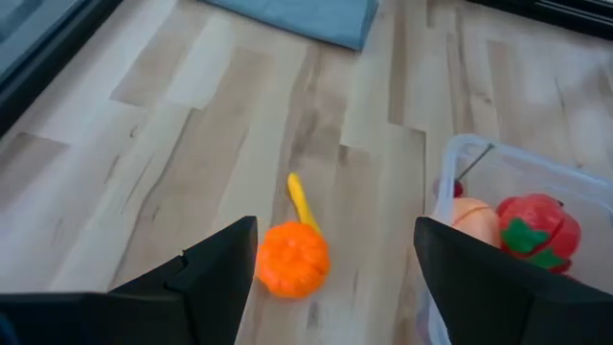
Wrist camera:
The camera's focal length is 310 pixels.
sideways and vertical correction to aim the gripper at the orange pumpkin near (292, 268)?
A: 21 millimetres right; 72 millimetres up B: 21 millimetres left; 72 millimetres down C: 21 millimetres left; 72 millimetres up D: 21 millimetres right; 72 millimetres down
B
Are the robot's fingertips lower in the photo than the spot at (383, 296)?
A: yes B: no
B
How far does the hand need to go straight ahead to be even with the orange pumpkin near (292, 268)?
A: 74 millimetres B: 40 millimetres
A
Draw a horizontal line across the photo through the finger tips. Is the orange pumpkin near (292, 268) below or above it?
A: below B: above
A
